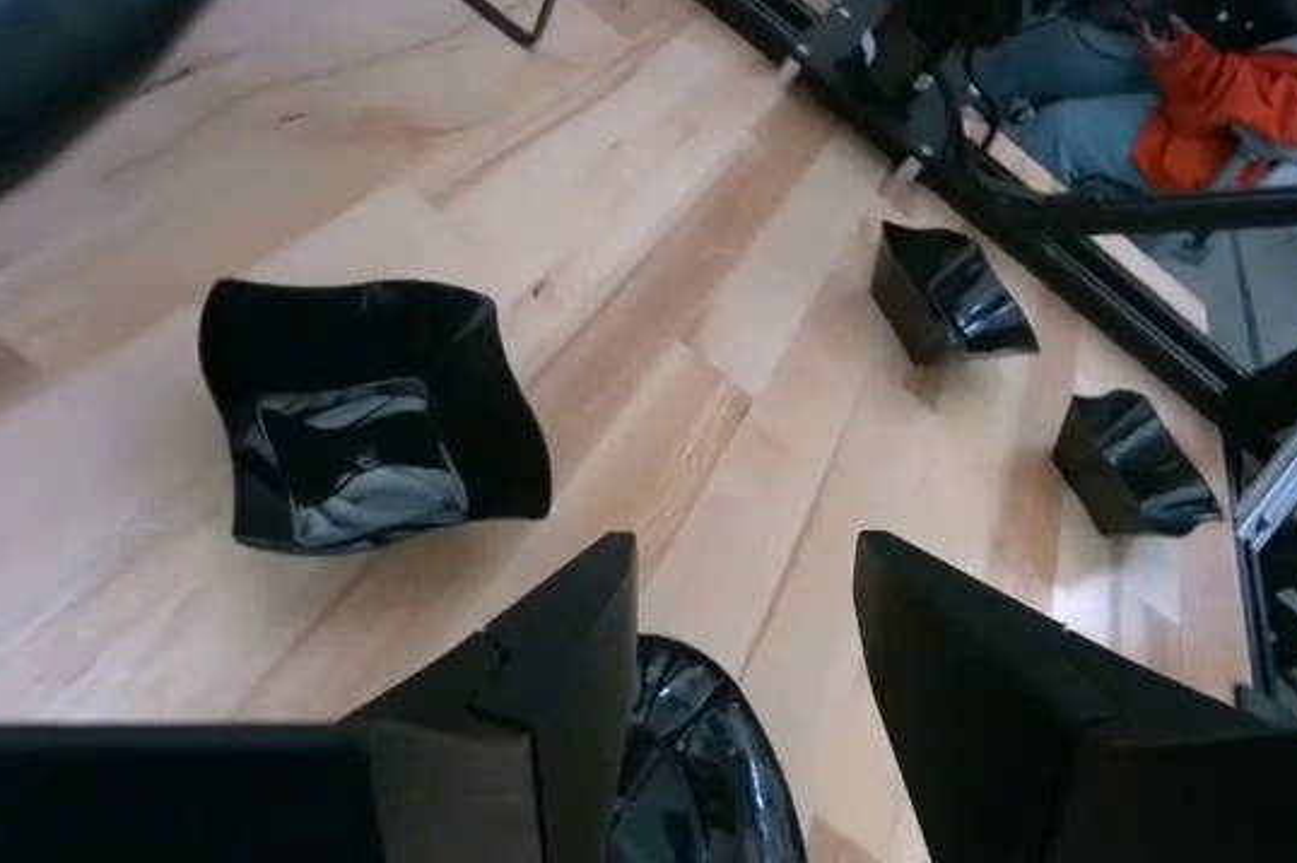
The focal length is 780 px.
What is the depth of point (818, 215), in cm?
46.6
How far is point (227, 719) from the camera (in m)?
0.195
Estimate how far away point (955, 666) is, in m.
0.076
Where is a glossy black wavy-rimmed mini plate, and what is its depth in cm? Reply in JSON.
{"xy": [389, 444], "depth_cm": 25.4}
